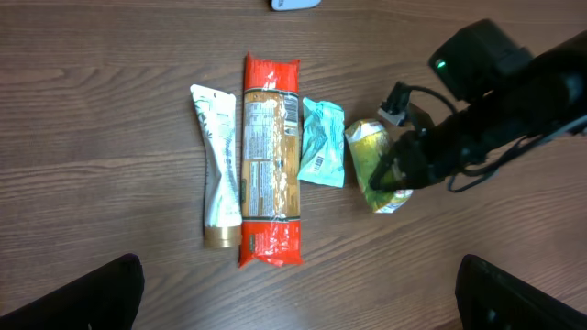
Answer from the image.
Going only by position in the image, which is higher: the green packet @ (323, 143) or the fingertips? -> The green packet @ (323, 143) is higher in the image.
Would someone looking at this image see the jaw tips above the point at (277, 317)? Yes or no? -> Yes.
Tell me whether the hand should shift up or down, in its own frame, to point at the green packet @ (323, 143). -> Go down.
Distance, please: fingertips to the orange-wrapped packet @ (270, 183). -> Something like 31.3 cm.
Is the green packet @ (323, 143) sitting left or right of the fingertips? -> Right!
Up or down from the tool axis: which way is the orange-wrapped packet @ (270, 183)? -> Move the gripper down.
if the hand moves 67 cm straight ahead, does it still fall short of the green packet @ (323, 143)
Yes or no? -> no
